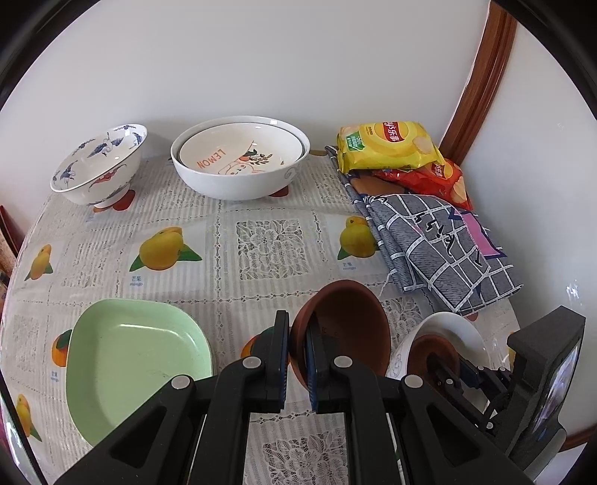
Input: what's the real distance pixel 277,143 to pixel 180,133
Use inches. Leave out the unit.
Output: 7.5
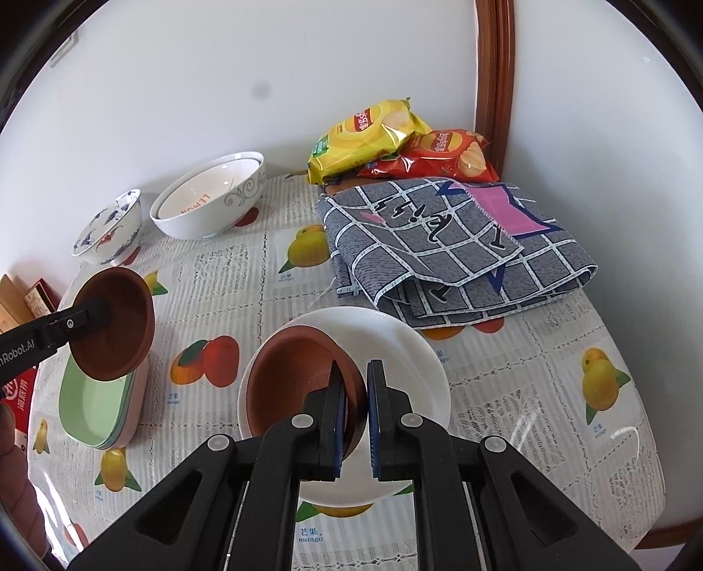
Input: what's the real distance pixel 168,284 to pixel 320,234
Use inches. Leave out the unit.
Output: 8.4
